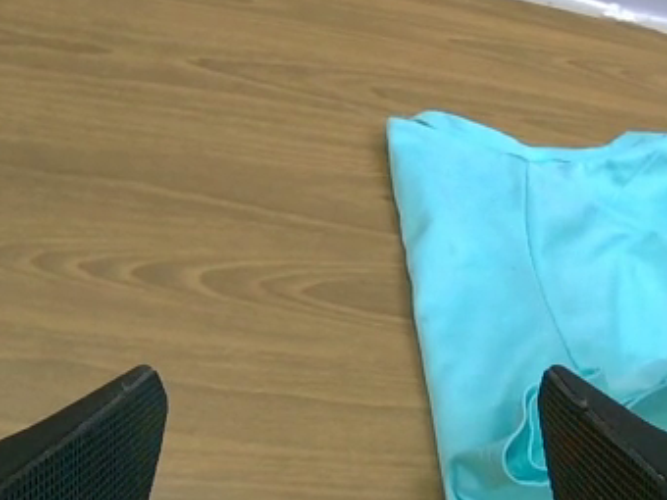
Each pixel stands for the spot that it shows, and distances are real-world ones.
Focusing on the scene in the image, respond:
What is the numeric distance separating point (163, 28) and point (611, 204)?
1.059ft

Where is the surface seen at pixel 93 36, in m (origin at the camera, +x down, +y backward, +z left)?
(-0.138, -0.512, 0.155)

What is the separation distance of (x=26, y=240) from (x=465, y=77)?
1.061 ft

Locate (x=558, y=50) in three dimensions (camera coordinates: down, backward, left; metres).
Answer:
(-0.159, -0.609, -0.179)

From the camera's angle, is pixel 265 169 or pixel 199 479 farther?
pixel 265 169

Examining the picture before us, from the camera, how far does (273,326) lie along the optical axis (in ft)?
1.367

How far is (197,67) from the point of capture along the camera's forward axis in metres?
0.515

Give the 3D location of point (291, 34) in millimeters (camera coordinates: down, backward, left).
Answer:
(-152, -553, 29)

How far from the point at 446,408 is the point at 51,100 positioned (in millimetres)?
296

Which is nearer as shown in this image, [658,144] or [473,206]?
[473,206]

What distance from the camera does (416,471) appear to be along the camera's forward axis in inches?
15.17

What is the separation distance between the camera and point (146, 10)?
536mm

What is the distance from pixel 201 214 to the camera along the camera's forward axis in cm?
44.9

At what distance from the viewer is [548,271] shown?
46.0 cm

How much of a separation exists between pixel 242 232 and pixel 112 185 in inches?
3.07

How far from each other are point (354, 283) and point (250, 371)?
83 mm

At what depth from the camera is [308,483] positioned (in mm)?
371

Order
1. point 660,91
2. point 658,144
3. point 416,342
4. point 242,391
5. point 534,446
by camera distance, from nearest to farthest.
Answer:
point 534,446 < point 242,391 < point 416,342 < point 658,144 < point 660,91

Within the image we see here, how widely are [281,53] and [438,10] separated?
0.144 m

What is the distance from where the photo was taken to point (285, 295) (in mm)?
429

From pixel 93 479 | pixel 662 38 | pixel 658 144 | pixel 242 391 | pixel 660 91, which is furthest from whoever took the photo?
pixel 662 38

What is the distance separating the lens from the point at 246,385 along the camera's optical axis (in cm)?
39.4

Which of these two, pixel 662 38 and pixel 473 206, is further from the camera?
pixel 662 38
